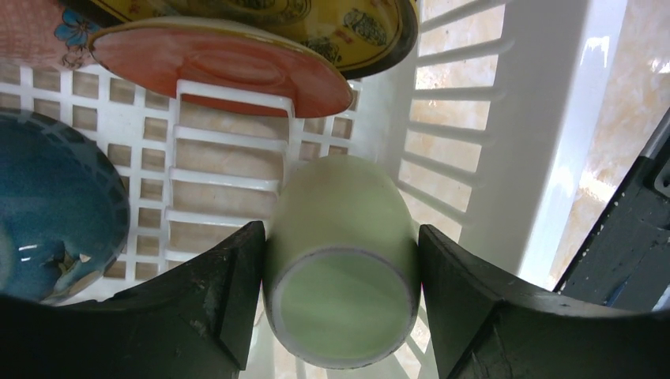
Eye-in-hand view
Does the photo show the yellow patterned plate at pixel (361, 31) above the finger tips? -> Yes.
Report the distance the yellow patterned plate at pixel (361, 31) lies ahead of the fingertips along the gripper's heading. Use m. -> 0.08m.
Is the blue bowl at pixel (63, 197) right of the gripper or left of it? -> Left.
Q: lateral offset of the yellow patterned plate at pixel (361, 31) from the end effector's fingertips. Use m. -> 0.01m right.
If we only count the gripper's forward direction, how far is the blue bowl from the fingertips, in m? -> 0.03m.
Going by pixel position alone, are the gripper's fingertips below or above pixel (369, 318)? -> Above.
